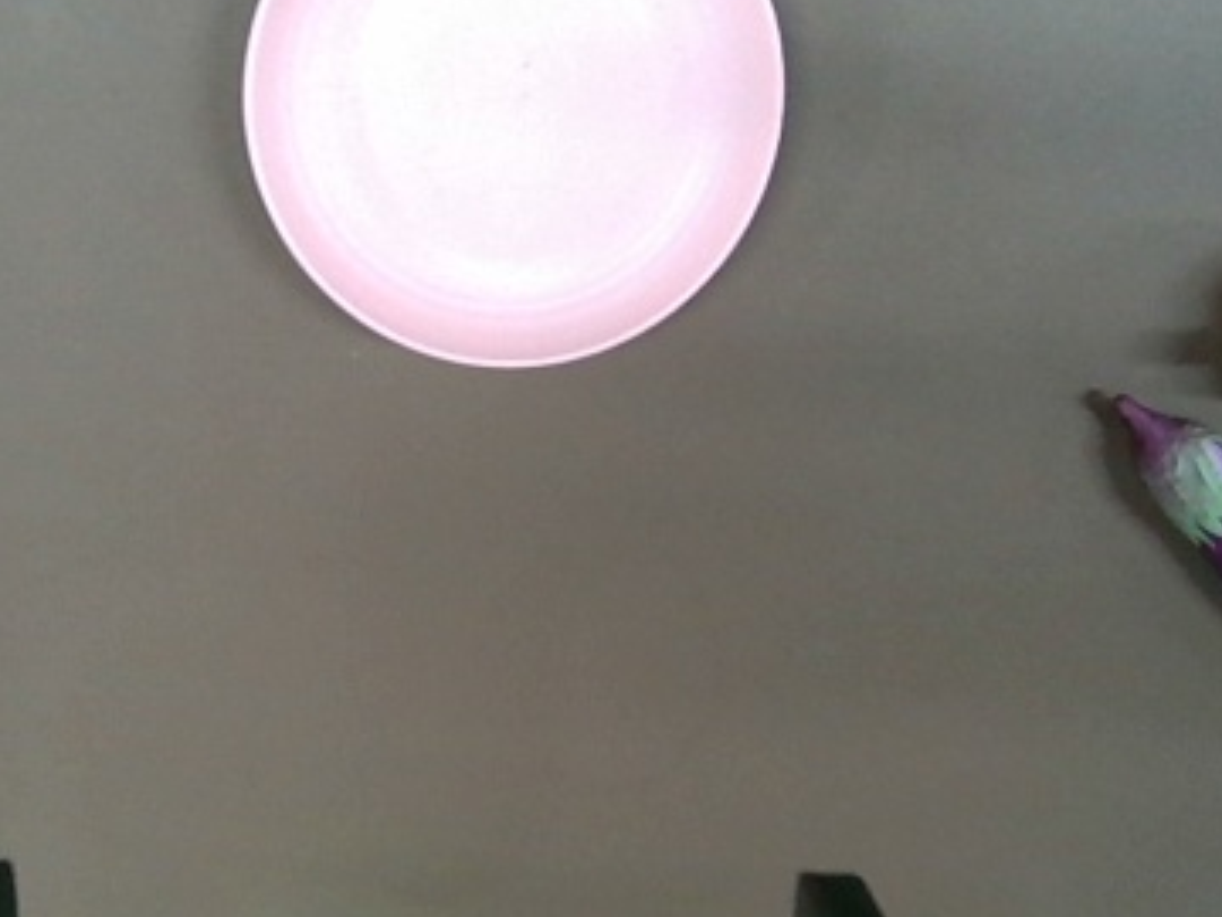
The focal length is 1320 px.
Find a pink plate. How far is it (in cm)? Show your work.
Position in the image: (517, 79)
Opposite edges: (246, 91), (782, 91)
Apparent size = 782 − 246 = 536 px
Actual size ≈ 19.8 cm
Depth = focal length × actual size / apparent size = 1320 × 19.8 / 536 = 48.8 cm
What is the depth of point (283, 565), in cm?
57.9
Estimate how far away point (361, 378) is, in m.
0.548
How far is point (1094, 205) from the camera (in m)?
0.538
